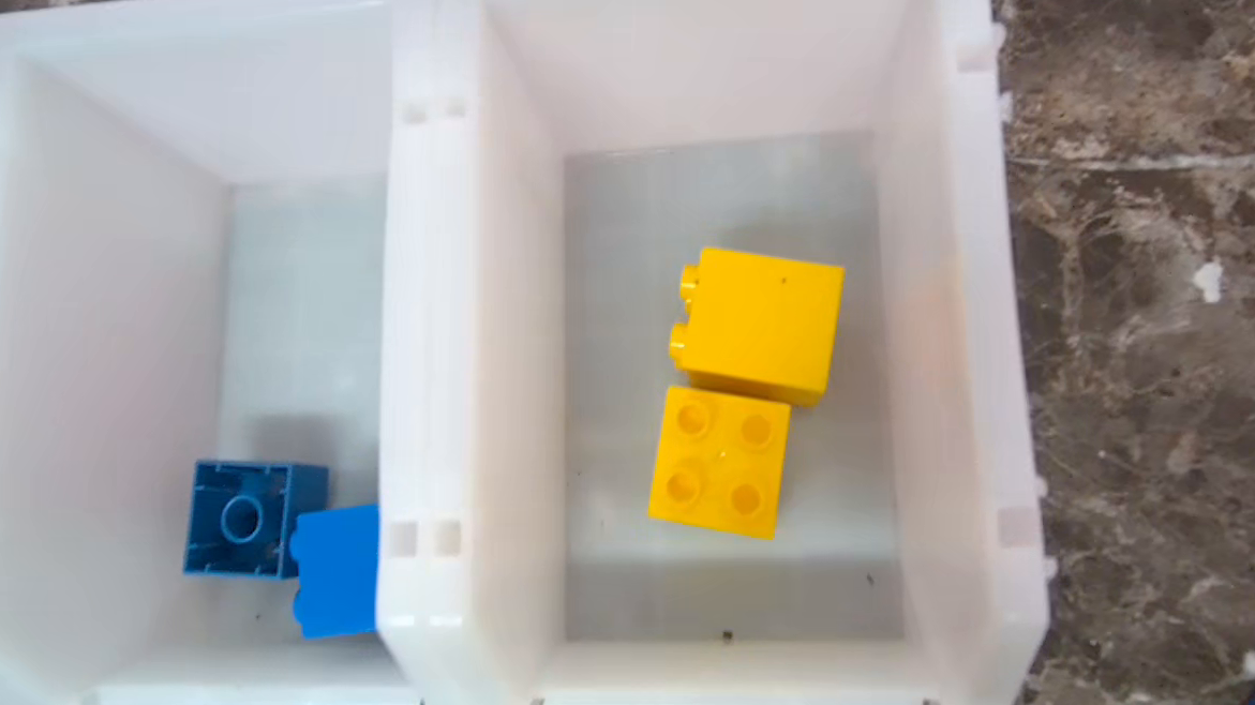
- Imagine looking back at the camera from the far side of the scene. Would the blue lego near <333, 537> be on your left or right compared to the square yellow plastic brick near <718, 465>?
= right
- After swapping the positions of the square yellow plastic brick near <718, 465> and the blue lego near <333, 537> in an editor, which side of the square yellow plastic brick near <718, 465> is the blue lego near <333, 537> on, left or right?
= right
